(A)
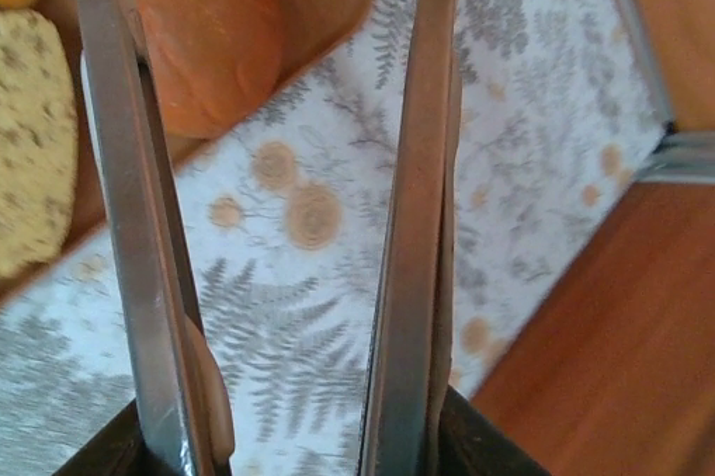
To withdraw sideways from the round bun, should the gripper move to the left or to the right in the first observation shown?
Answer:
right
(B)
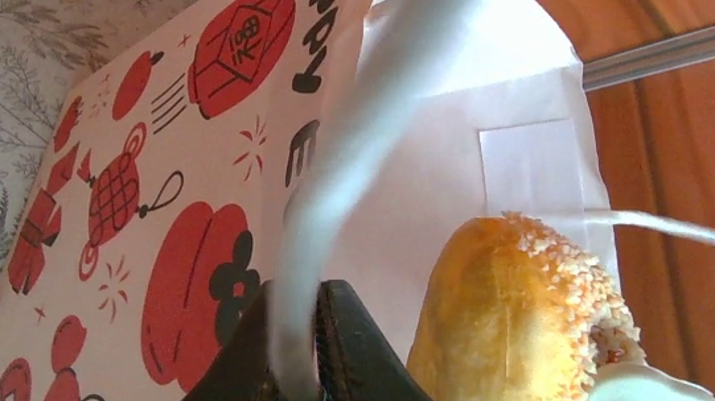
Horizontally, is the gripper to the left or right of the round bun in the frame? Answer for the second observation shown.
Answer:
left
